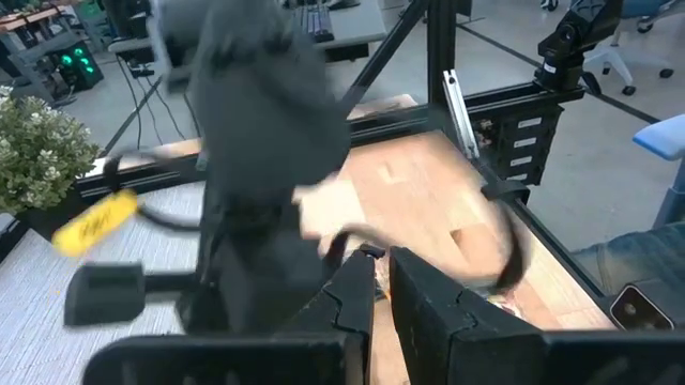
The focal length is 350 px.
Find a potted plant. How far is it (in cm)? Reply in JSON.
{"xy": [48, 153], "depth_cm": 42.3}
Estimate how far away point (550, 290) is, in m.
0.35
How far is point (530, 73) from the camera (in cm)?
253.7
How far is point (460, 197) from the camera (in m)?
0.47
